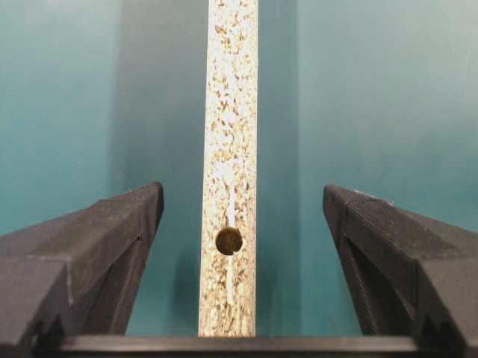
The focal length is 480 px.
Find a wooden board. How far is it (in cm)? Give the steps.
Position in the image: (231, 149)
Edges: (204, 167), (256, 168)
Apparent size = √((256 - 204)² + (168 - 167)²) = 52 px
Actual size ≈ 1.5 cm
Distance from the camera = focal length · actual size / apparent size = 480 · 1.5 / 52 = 13.8 cm
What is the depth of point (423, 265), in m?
0.090
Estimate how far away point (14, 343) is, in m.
0.075
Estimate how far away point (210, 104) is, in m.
0.140
